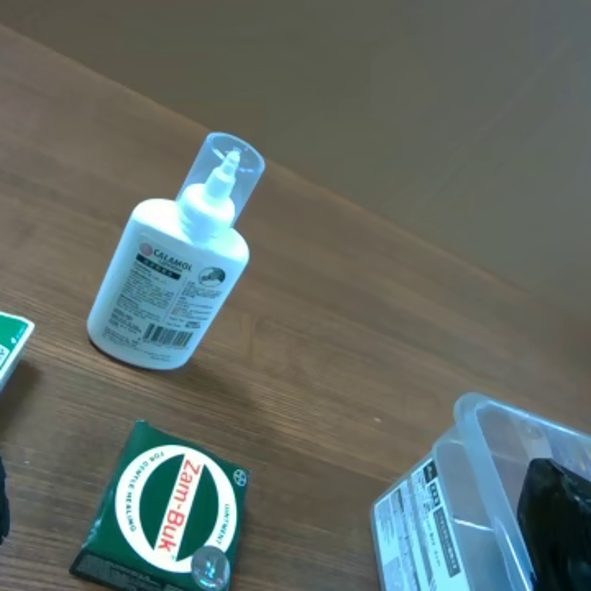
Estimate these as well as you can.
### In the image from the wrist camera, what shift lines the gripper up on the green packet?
41 mm left; 109 mm down

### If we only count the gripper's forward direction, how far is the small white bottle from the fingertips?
Roughly 170 mm

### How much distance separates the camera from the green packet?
Roughly 232 mm

